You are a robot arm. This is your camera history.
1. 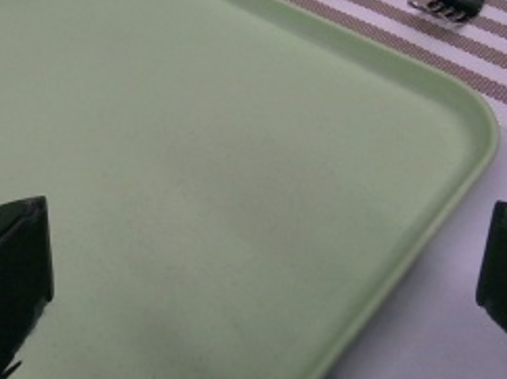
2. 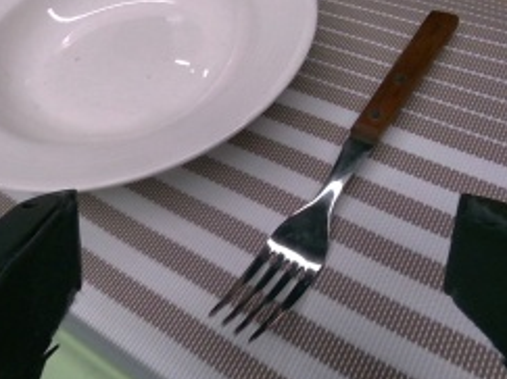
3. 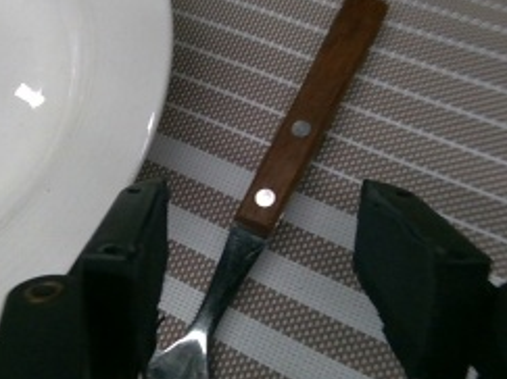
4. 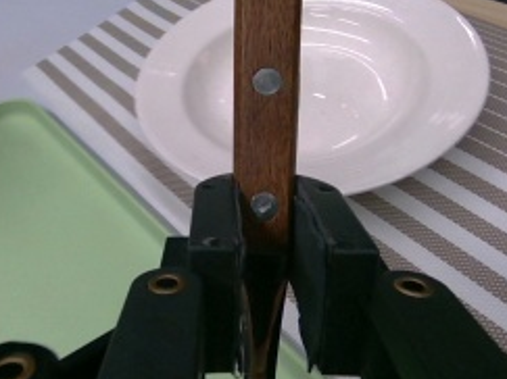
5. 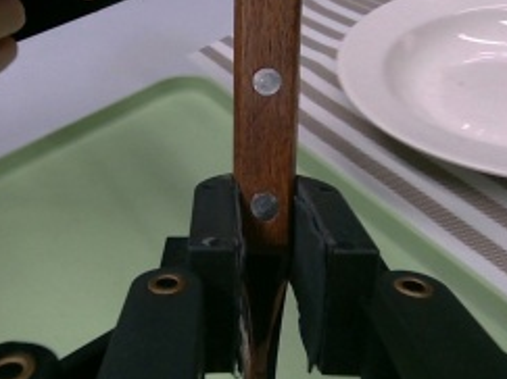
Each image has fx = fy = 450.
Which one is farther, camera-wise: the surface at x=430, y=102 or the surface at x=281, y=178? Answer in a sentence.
Comparing the surface at x=281, y=178 and the surface at x=430, y=102, the more distant object is the surface at x=430, y=102.
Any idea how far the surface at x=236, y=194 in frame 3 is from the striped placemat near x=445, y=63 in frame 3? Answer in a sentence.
A straight line from the surface at x=236, y=194 in frame 3 to the striped placemat near x=445, y=63 in frame 3 would be 91 millimeters long.
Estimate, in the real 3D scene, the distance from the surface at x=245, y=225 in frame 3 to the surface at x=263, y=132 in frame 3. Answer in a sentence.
As the crow flies, the surface at x=245, y=225 in frame 3 to the surface at x=263, y=132 in frame 3 is 38 millimeters.
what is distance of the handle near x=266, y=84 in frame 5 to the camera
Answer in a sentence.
The camera sees the handle near x=266, y=84 in frame 5 at a depth of 83 millimeters.
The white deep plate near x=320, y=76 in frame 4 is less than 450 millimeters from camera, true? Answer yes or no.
yes
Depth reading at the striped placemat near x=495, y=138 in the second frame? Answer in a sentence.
From where the picture was taken, the striped placemat near x=495, y=138 in the second frame is about 208 millimeters away.
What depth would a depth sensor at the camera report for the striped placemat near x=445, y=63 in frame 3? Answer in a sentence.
From where the picture was taken, the striped placemat near x=445, y=63 in frame 3 is about 171 millimeters away.
